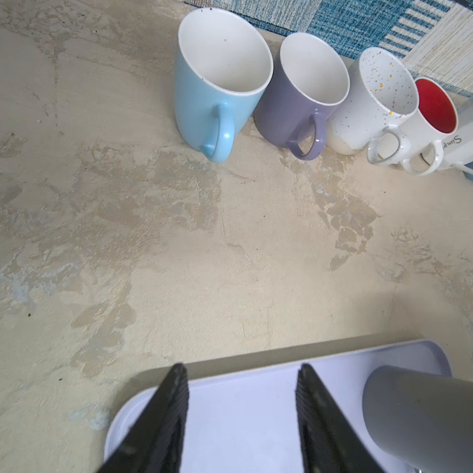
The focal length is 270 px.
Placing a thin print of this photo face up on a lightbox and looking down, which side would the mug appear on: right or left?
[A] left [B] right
B
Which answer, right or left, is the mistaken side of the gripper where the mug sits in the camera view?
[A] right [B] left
B
